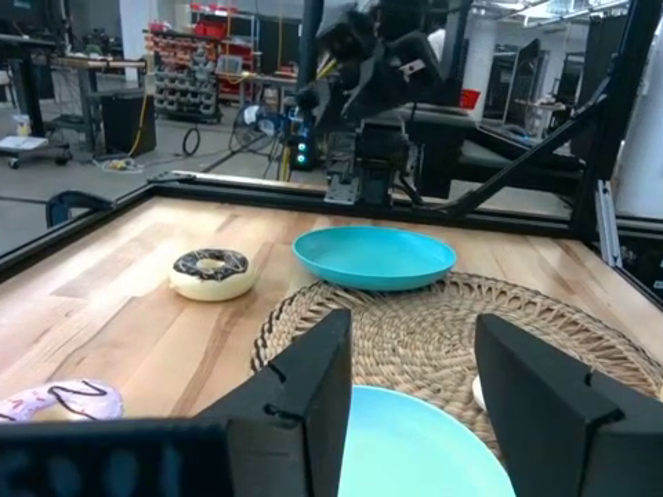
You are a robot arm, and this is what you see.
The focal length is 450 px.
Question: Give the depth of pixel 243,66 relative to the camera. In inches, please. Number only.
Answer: 152.2

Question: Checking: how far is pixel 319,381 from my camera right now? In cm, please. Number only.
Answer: 6.9

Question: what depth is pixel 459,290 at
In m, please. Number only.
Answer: 0.433

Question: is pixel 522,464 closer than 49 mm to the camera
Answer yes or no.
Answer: No

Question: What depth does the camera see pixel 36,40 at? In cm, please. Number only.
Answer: 324.6

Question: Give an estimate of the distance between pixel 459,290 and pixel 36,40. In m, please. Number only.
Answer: 3.803

